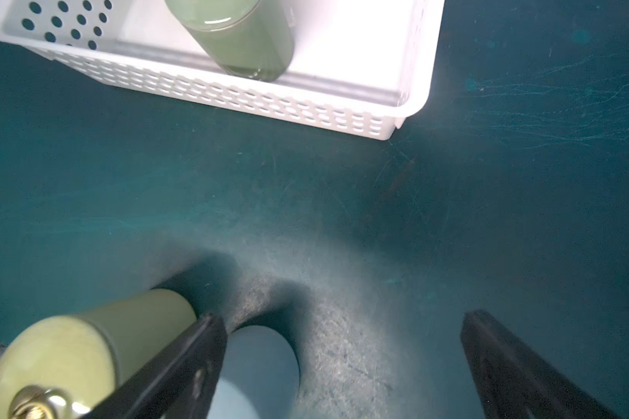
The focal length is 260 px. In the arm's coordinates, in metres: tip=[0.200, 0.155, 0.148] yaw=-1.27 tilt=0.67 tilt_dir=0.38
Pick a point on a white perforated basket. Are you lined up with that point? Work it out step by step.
White perforated basket: pixel (92, 18)
Where the gripper would land if lowered straight down: (350, 281)
Gap right in the picture ≈ -0.257 m
Gap up in the picture ≈ 0.234 m
Picture right, in the arm's axes = (cos(yaw), sin(yaw)) = (cos(-1.27), sin(-1.27)) = (0.296, -0.955)
Picture up, in the arm's axes = (-sin(yaw), cos(yaw)) = (0.955, 0.296)
Move = gap right × picture right + gap up × picture up = -0.257 × (0.296, -0.955) + 0.234 × (0.955, 0.296) = (0.147, 0.315) m
New position = tip + move = (0.200, 0.155) + (0.147, 0.315) = (0.347, 0.470) m
Length of the move = √(0.147² + 0.315²) = 0.348 m
Lined up (within 0.02 m)? 0.348 ≥ 0.02, so no
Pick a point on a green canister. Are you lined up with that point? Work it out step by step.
Green canister: pixel (222, 2)
Where the gripper would land if lowered straight down: (350, 281)
Gap right in the picture ≈ -0.091 m
Gap up in the picture ≈ 0.190 m
Picture right, in the arm's axes = (cos(yaw), sin(yaw)) = (cos(-1.27), sin(-1.27)) = (0.296, -0.955)
Picture up, in the arm's axes = (-sin(yaw), cos(yaw)) = (0.955, 0.296)
Move = gap right × picture right + gap up × picture up = -0.091 × (0.296, -0.955) + 0.190 × (0.955, 0.296) = (0.155, 0.143) m
New position = tip + move = (0.200, 0.155) + (0.155, 0.143) = (0.355, 0.298) m
Length of the move = √(0.155² + 0.143²) = 0.211 m
Lined up (within 0.02 m)? 0.211 ≥ 0.02, so no
